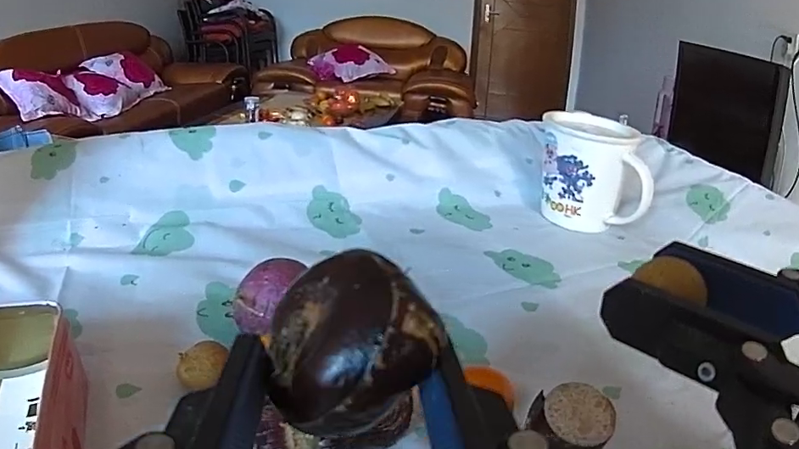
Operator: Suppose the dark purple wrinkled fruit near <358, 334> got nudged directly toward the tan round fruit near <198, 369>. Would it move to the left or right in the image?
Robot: left
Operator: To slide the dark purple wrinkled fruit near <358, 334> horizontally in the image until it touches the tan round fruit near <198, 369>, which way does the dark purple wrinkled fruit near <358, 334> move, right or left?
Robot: left
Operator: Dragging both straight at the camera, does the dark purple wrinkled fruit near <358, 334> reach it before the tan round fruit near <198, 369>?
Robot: yes
